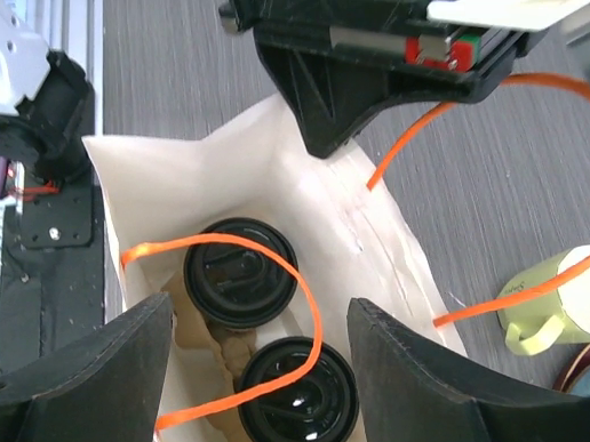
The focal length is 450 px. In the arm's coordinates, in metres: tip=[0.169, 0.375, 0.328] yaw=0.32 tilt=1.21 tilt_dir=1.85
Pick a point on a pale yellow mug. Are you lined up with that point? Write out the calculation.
Pale yellow mug: pixel (588, 310)
Going straight down, the gripper lands at: (229, 369)
Error right in the image ≈ 0.303 m
Error up in the image ≈ 0.051 m
Image right, in the arm's axes = (cos(yaw), sin(yaw)) = (cos(0.32), sin(0.32)) = (0.949, 0.315)
Image up, in the arm's axes = (-sin(yaw), cos(yaw)) = (-0.315, 0.949)
Move = error right × image right + error up × image up = 0.303 × (0.949, 0.315) + 0.051 × (-0.315, 0.949) = (0.271, 0.144) m
Target = tip + move = (0.169, 0.375) + (0.271, 0.144) = (0.440, 0.519) m
Length of the move = √(0.271² + 0.144²) = 0.307 m
Lined up (within 0.02 m)? 0.307 ≥ 0.02, so no
